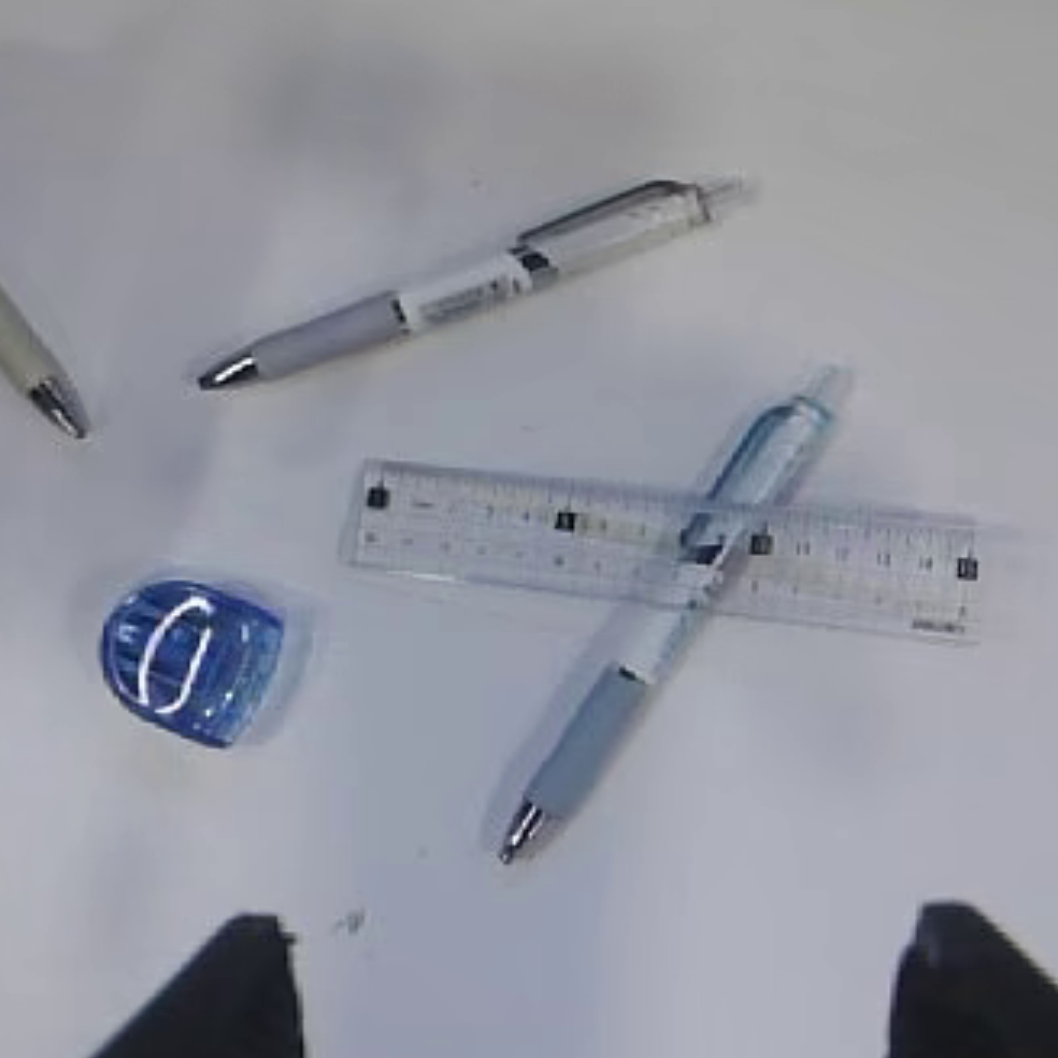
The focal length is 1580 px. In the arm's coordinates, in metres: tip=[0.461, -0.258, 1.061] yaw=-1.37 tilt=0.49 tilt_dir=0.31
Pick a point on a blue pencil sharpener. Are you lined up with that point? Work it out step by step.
Blue pencil sharpener: pixel (188, 649)
Spot straight below the gripper: (630, 789)
Offset right in the image ≈ -0.106 m
Offset up in the image ≈ 0.036 m
Image right, in the arm's axes = (cos(yaw), sin(yaw)) = (cos(-1.37), sin(-1.37)) = (0.199, -0.980)
Image up, in the arm's axes = (-sin(yaw), cos(yaw)) = (0.980, 0.199)
Move = offset right · image right + offset up · image up = -0.106 · (0.199, -0.980) + 0.036 · (0.980, 0.199) = (0.014, 0.111) m
New position = tip + move = (0.461, -0.258) + (0.014, 0.111) = (0.475, -0.147) m
Length of the move = √(0.014² + 0.111²) = 0.112 m
Lined up (within 0.02 m)? 0.112 ≥ 0.02, so no
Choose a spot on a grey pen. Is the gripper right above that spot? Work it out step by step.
Grey pen: pixel (775, 449)
Spot straight below the gripper: (630, 789)
Offset right in the image ≈ 0.038 m
Offset up in the image ≈ 0.084 m
Image right, in the arm's axes = (cos(yaw), sin(yaw)) = (cos(-1.37), sin(-1.37)) = (0.199, -0.980)
Image up, in the arm's axes = (-sin(yaw), cos(yaw)) = (0.980, 0.199)
Move = offset right · image right + offset up · image up = 0.038 · (0.199, -0.980) + 0.084 · (0.980, 0.199) = (0.090, -0.021) m
New position = tip + move = (0.461, -0.258) + (0.090, -0.021) = (0.551, -0.279) m
Length of the move = √(0.090² + (-0.021)²) = 0.092 m
Lined up (within 0.02 m)? 0.092 ≥ 0.02, so no
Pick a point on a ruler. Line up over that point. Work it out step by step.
Ruler: pixel (898, 572)
Spot straight below the gripper: (630, 789)
Offset right in the image ≈ 0.068 m
Offset up in the image ≈ 0.054 m
Image right, in the arm's axes = (cos(yaw), sin(yaw)) = (cos(-1.37), sin(-1.37)) = (0.199, -0.980)
Image up, in the arm's axes = (-sin(yaw), cos(yaw)) = (0.980, 0.199)
Move = offset right · image right + offset up · image up = 0.068 · (0.199, -0.980) + 0.054 · (0.980, 0.199) = (0.066, -0.056) m
New position = tip + move = (0.461, -0.258) + (0.066, -0.056) = (0.527, -0.314) m
Length of the move = √(0.066² + (-0.056)²) = 0.087 m
Lined up to begin with (within 0.02 m)? 0.087 ≥ 0.02, so no
